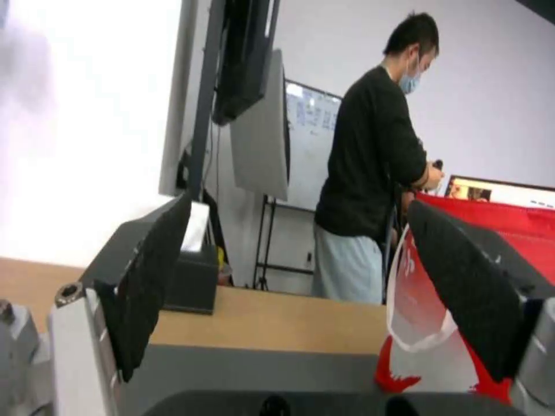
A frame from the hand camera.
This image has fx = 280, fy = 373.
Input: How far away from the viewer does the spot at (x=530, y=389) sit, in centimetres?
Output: About 7.1 cm
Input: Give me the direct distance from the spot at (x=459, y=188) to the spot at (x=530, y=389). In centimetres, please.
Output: About 201.1 cm
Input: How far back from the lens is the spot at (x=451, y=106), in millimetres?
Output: About 3237 mm
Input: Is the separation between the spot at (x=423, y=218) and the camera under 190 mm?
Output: Yes
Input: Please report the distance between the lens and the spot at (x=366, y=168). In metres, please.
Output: About 1.317 m
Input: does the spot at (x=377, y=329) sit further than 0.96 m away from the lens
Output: No
